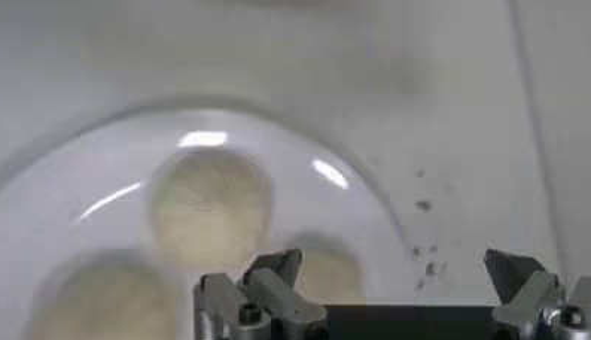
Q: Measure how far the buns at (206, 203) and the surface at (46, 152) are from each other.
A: I'd say 10.6 cm.
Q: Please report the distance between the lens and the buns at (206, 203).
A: The camera is 36.4 cm from the buns at (206, 203).
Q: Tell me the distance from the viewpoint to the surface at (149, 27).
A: Approximately 37.7 cm.
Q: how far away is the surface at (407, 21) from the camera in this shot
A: 42.0 cm or so.
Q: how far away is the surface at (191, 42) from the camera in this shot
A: Roughly 38.1 cm from the viewpoint.
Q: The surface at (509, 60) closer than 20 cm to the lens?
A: no
